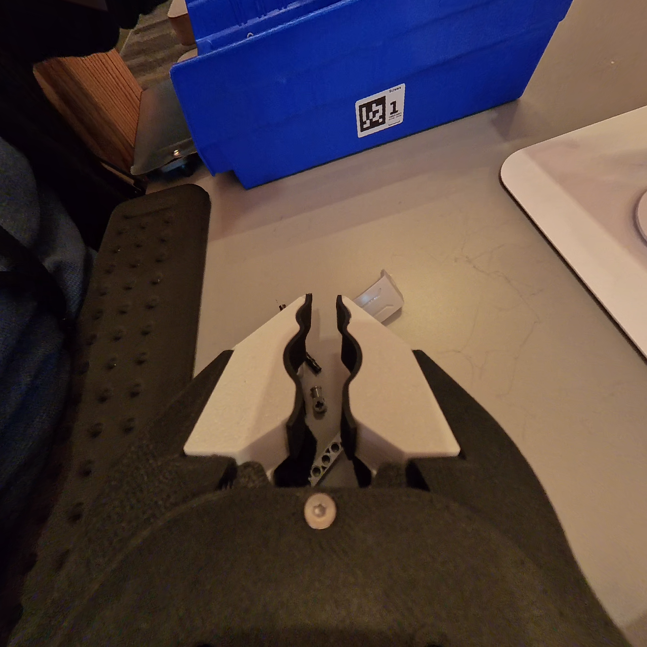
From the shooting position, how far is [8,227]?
0.176 meters

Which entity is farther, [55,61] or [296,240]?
[55,61]

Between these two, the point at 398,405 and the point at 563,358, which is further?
the point at 563,358

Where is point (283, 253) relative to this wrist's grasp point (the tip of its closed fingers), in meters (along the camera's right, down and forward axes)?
(-0.034, -0.044, 0.074)

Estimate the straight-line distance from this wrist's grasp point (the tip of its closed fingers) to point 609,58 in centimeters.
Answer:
34.6

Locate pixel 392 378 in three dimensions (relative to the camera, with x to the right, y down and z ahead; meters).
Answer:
(0.021, 0.017, 0.083)

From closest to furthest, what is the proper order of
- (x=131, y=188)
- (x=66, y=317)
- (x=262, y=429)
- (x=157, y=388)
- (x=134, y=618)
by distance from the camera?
(x=134, y=618), (x=262, y=429), (x=157, y=388), (x=66, y=317), (x=131, y=188)

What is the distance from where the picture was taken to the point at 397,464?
61mm

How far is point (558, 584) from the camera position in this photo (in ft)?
0.145

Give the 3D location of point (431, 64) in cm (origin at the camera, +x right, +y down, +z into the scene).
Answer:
(7.9, -19.1, 20.0)

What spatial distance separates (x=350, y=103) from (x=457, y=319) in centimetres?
18.6

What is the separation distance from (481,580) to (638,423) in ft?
0.539

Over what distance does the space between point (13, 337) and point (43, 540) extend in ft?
0.376

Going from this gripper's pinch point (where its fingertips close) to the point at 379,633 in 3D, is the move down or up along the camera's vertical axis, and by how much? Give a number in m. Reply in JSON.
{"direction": "down", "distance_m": 0.057}

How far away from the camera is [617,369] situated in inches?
5.80

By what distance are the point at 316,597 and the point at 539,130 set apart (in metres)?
0.325

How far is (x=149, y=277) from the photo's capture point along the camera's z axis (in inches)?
8.50

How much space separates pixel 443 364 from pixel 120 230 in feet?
0.958

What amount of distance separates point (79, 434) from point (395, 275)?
0.768 ft

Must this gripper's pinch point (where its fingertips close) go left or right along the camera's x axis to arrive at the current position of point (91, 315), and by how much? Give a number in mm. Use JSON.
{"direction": "left", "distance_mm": 181}

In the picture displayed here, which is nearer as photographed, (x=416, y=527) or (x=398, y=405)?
(x=416, y=527)

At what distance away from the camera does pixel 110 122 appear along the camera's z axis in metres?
0.433

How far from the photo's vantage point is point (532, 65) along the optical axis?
0.709 ft

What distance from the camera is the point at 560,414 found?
14.4cm

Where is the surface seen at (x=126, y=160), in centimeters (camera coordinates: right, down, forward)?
(-34.6, -28.5, 47.6)

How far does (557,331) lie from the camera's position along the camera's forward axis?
0.161 m

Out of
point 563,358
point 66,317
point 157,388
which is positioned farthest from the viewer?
point 66,317
